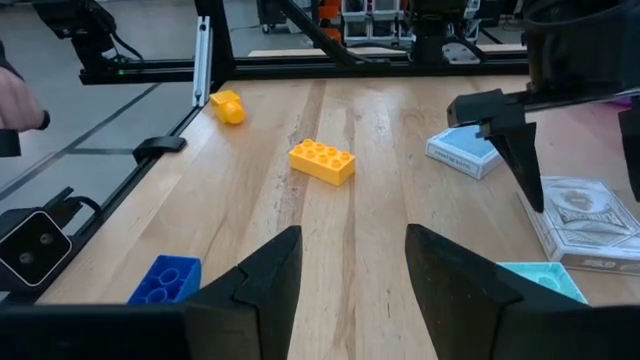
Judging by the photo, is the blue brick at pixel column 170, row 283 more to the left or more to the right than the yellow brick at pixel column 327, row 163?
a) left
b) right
a
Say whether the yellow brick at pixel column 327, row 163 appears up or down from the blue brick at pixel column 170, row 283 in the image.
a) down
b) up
b
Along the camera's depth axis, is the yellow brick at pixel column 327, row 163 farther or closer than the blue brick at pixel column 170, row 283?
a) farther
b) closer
a
